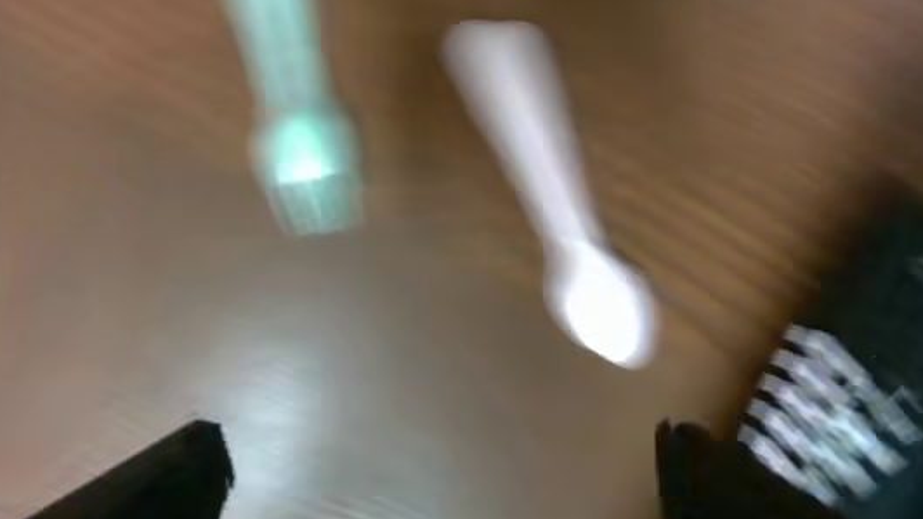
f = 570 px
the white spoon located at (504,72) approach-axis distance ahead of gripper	17cm.
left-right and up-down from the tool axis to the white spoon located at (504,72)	3cm right and 4cm up.
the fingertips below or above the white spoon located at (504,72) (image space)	Below.
